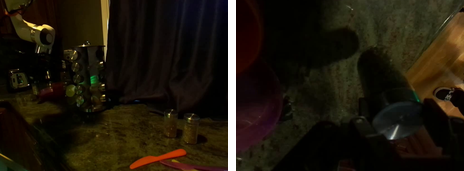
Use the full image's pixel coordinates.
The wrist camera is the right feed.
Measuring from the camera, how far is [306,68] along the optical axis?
286mm

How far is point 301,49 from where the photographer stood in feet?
0.881

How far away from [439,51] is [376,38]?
1.373 m

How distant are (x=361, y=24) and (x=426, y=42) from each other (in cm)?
10.7

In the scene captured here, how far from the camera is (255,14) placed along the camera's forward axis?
140mm

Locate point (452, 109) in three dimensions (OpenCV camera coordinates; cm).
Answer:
(94.6, 22.0, 185.9)

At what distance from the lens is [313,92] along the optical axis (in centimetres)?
31.0

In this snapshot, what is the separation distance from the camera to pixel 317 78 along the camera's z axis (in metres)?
0.297

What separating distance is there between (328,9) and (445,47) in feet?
4.732

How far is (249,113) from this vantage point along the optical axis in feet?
0.983

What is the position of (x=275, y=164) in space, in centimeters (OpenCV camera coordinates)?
(-13.6, 14.6, 38.1)

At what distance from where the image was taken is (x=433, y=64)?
1.545 m

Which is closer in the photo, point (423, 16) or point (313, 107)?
point (423, 16)

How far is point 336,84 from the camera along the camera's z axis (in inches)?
12.20

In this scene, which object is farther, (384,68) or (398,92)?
(384,68)

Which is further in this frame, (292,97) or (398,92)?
(292,97)

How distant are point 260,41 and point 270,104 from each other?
16.5cm
